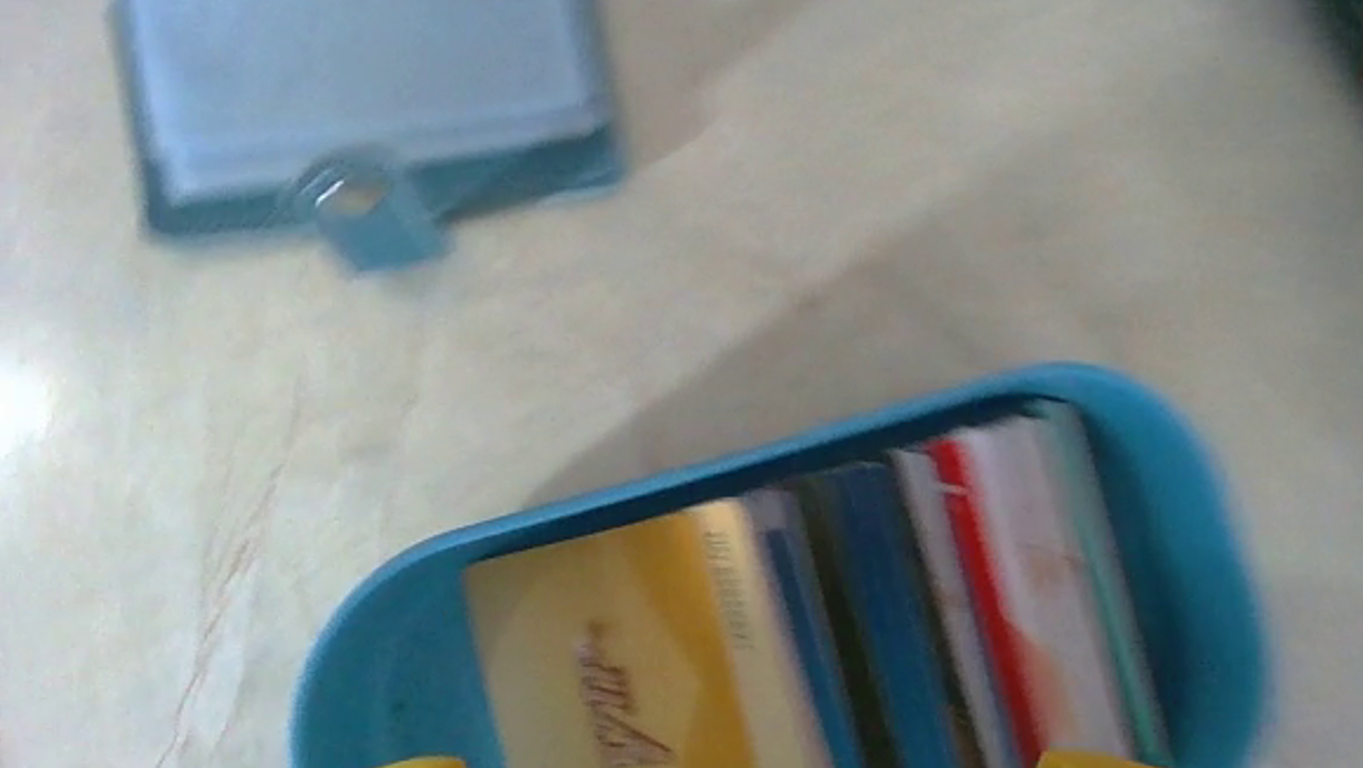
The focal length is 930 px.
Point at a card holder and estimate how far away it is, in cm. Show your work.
Position in the image: (349, 36)
Opposite edges: (123, 82), (610, 82)
Span in the image = 610 - 123 = 487 px
Real span ≈ 10.5 cm
Distance = focal length * real span / span in the image = 930 * 10.5 / 487 = 20.1 cm
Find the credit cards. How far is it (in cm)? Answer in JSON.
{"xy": [796, 696], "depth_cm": 19.1}
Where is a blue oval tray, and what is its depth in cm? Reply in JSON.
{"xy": [1206, 599], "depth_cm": 20.1}
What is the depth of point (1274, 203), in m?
0.252
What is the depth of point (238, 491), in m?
0.201
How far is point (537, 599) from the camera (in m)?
0.197
